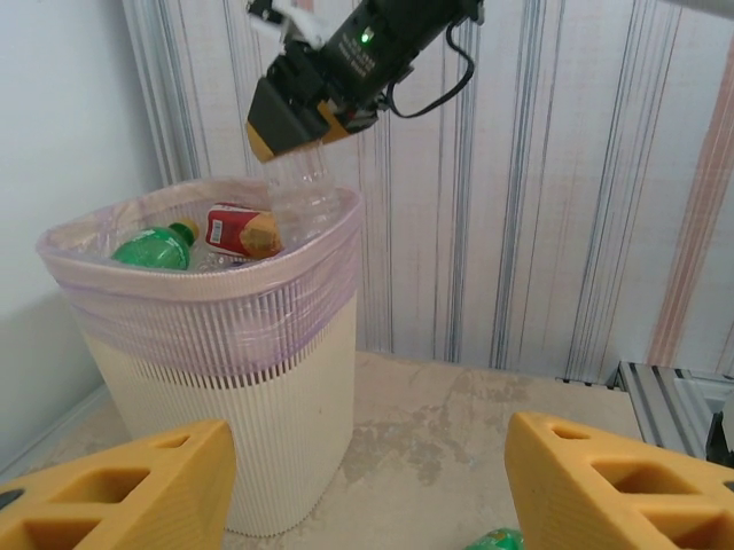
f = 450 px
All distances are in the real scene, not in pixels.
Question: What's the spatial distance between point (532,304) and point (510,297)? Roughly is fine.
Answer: Roughly 3 cm in a straight line.

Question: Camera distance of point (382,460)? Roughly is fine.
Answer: Looks like 52 cm.

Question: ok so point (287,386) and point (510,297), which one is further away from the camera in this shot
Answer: Point (510,297) lies farther out.

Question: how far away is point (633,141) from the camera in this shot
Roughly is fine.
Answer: 55 cm, roughly.

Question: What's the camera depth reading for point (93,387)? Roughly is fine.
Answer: 73 cm.

